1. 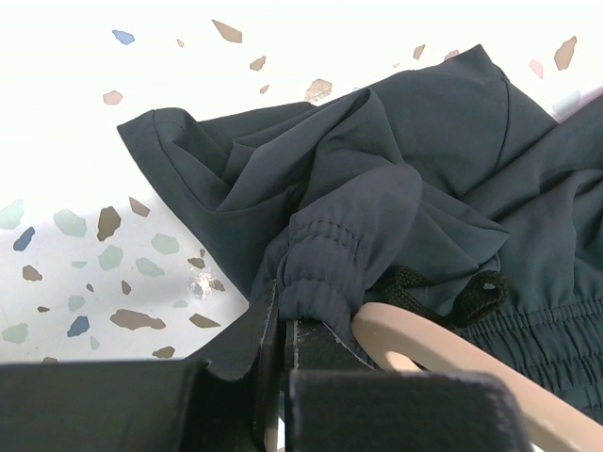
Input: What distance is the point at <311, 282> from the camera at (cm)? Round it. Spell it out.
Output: Twelve centimetres.
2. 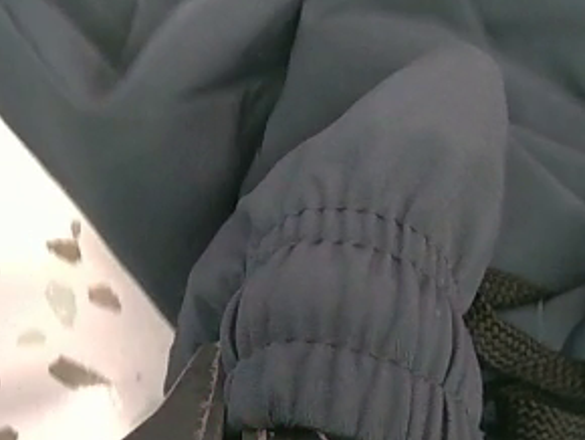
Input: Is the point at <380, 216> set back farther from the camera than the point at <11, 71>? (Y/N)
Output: N.
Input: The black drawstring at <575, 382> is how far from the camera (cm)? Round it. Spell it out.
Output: Twenty centimetres.
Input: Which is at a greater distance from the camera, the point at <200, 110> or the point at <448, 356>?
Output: The point at <200, 110>.
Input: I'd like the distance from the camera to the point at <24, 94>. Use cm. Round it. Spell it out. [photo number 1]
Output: Nineteen centimetres.
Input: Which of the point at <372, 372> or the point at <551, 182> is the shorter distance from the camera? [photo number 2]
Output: The point at <372, 372>.
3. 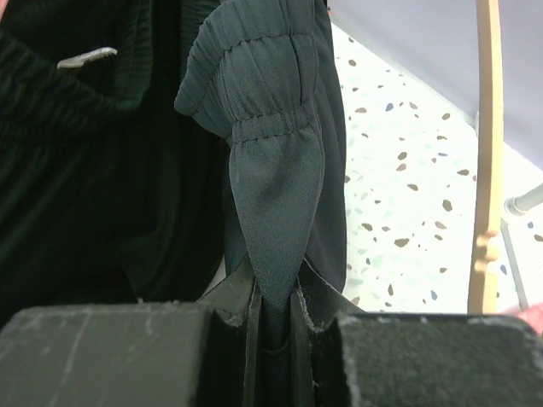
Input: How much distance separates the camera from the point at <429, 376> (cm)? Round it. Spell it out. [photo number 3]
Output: Three centimetres.
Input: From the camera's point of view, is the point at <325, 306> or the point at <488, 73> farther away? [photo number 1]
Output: The point at <488, 73>.
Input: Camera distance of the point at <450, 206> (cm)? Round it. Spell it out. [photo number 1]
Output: Twenty-one centimetres.
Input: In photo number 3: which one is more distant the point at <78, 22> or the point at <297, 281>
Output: The point at <78, 22>.
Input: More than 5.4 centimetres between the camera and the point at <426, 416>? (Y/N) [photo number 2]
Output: Y.
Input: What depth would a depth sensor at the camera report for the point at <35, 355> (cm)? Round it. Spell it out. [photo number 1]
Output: Twenty-two centimetres.
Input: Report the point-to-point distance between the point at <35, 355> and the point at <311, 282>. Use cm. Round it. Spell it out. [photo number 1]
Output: Twenty centimetres.
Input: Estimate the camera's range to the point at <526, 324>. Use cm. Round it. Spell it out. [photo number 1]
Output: Twenty-one centimetres.
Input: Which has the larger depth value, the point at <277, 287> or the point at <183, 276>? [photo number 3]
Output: The point at <183, 276>.
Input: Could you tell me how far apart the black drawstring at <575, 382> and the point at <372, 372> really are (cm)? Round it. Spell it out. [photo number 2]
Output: Ten centimetres.
